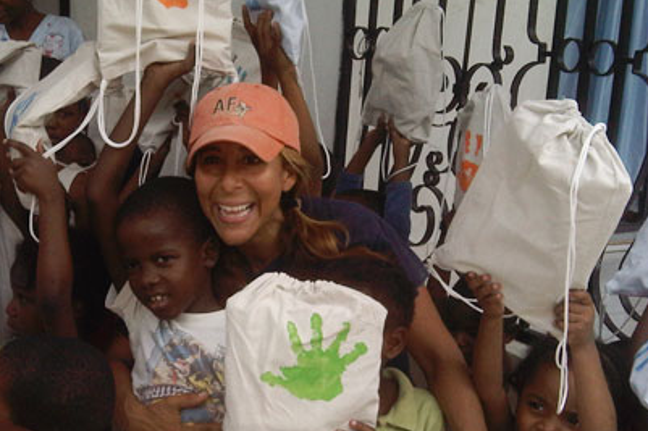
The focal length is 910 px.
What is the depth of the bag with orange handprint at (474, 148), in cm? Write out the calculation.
Opposite edges: (510, 97), (454, 203)
Physical size ≈ 34.7 cm
Size in pixels = √((510 − 454)² + (203 − 97)²) = 120 px
Depth = focal length × physical size / size in pixels = 910 × 34.7 / 120 = 263.1 cm
